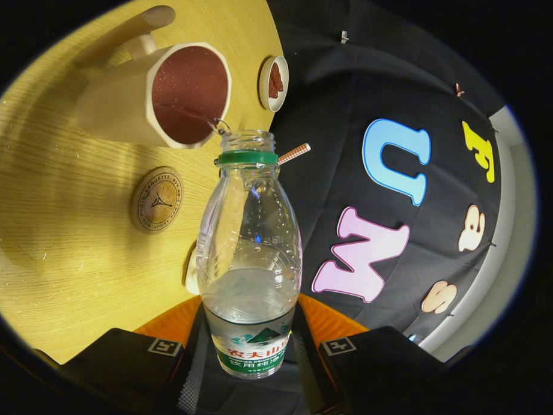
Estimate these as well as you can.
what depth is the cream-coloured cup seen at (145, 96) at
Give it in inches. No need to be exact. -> Approximately 2 in.
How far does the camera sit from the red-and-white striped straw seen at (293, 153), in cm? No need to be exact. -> Approximately 33 cm.
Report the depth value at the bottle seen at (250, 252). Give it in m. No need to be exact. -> Approximately 0.09 m.
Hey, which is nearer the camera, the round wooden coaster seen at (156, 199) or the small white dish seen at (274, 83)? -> The round wooden coaster.
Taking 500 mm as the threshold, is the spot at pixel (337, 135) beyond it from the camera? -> Yep.
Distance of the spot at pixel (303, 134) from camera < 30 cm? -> Nope.
